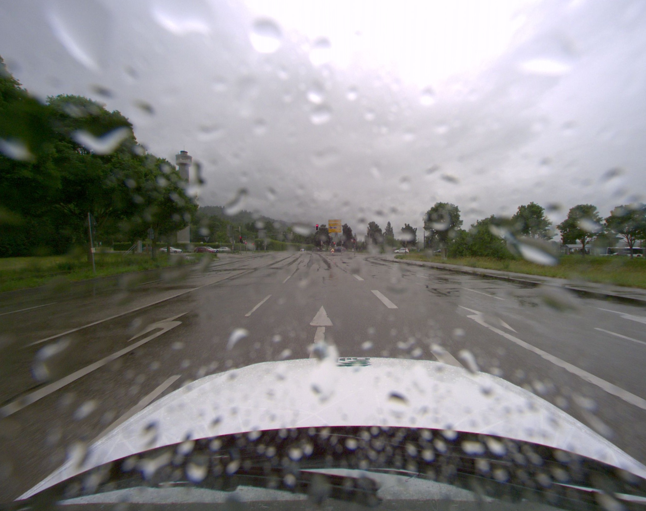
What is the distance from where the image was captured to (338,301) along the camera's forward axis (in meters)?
8.34

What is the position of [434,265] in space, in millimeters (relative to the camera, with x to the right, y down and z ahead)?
(8463, 766, 22048)

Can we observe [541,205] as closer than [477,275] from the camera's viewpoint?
No

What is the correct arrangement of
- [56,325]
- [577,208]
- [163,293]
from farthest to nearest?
[577,208] > [163,293] > [56,325]

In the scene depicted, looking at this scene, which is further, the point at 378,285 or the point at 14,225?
the point at 14,225

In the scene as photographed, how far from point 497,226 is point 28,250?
76068mm

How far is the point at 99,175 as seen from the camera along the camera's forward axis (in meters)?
19.8

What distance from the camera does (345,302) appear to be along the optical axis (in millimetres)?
8102

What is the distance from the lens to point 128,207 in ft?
85.8

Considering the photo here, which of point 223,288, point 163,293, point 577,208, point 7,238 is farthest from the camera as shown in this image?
point 577,208

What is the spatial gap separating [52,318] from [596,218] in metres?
68.4

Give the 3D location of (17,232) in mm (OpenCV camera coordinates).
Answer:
(-46713, -3636, 49091)

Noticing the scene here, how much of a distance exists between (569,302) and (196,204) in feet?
112

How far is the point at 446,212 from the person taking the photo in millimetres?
49067

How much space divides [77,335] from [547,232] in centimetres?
6065

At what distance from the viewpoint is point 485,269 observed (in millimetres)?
18207

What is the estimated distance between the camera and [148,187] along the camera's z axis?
23225 mm

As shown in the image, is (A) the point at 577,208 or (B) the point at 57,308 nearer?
(B) the point at 57,308

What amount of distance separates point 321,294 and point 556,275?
11.1m

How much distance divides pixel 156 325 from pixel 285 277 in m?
8.70

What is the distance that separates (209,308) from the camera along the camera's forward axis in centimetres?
807

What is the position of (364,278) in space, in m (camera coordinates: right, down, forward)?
(1.98, 1.05, 14.06)

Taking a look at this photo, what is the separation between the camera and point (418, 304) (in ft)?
25.0
